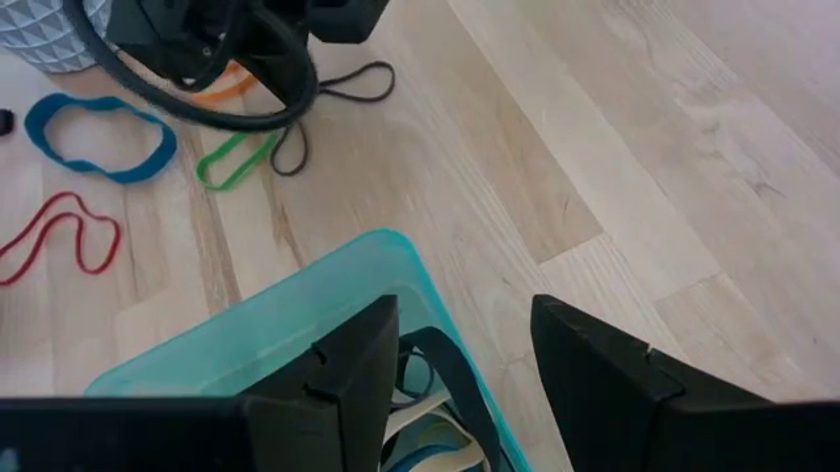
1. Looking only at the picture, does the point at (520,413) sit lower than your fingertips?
Yes
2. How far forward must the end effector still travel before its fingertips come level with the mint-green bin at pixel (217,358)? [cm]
13.2 centimeters
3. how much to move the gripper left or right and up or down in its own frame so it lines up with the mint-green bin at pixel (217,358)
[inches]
Left 5.6 inches and down 4.4 inches
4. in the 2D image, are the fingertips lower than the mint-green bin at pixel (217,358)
No
